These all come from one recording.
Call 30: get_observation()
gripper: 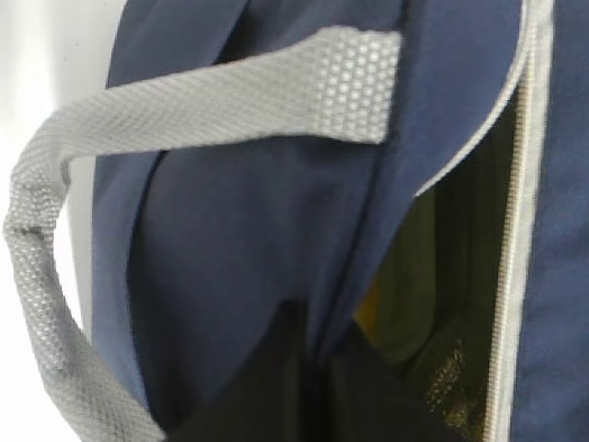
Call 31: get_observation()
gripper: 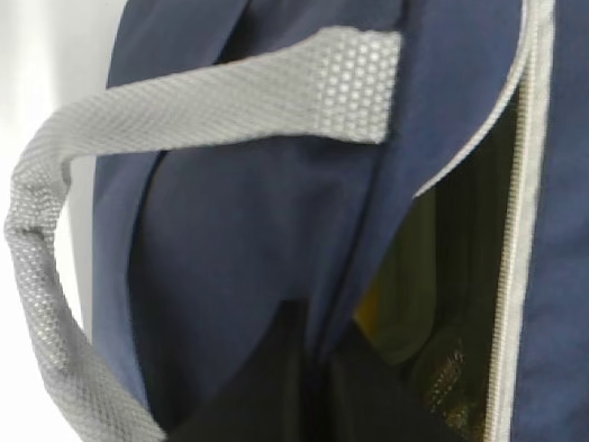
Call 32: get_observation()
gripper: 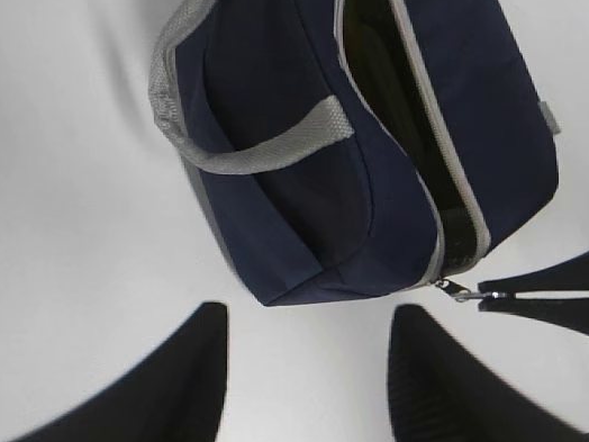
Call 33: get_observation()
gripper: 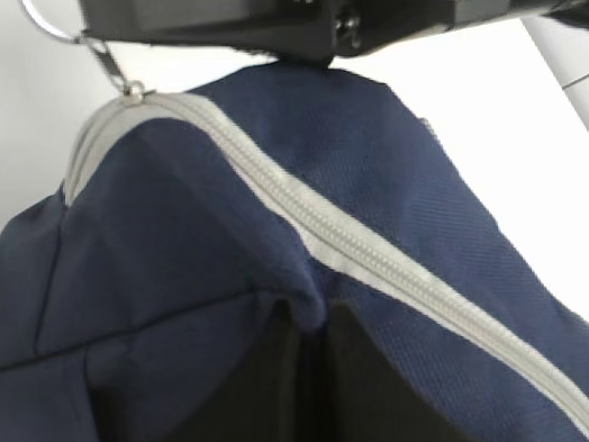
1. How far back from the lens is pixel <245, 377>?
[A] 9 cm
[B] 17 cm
A
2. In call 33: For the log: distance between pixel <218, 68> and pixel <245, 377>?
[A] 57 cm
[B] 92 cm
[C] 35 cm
C
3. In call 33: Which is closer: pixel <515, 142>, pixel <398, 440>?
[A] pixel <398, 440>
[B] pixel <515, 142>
A
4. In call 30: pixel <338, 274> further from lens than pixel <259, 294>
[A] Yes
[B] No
B
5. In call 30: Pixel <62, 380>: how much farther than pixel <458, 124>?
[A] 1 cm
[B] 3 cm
B
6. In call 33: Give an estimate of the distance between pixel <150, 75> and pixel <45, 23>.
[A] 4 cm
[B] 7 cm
B
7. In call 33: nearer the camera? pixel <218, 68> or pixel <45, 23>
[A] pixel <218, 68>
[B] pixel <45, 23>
B
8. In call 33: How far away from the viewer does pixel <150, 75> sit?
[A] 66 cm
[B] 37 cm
B
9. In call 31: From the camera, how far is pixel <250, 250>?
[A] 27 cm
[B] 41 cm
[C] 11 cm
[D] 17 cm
C
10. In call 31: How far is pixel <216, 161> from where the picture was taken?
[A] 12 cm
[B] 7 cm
A
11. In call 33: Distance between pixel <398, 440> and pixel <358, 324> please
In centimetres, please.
4 cm
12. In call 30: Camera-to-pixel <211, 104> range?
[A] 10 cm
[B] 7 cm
A
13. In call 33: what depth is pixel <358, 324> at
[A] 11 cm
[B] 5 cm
A
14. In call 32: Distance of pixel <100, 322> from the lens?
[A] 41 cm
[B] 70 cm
A
